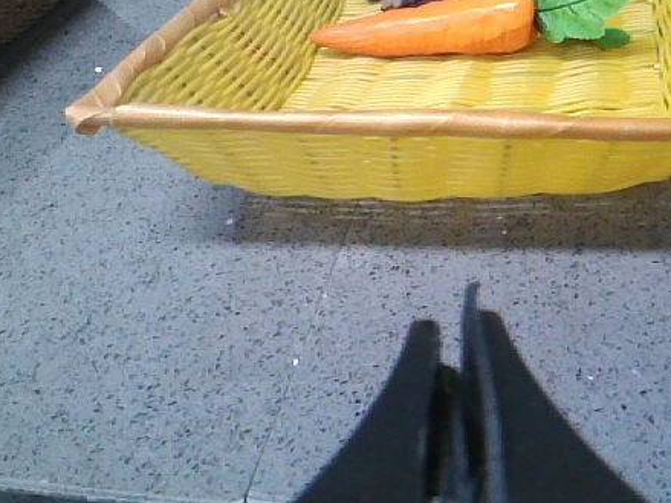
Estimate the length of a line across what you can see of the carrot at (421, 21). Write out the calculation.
Real size ≈ 13.5 cm
Opposite edges: (321, 27), (534, 16)
Size in pixels = √((534 − 321)² + (27 − 16)²) = 213 px
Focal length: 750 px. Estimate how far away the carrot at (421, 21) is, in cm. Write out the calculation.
Distance = focal length × real size ÷ size in pixels = 750 × 13.5 ÷ 213 = 47.5 cm
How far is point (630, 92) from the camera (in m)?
0.42
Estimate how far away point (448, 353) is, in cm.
9.9
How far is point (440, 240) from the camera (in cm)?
34.8
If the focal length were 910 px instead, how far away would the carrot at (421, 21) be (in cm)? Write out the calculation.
Distance = focal length × real size ÷ size in pixels = 910 × 13.5 ÷ 213 = 57.7 cm
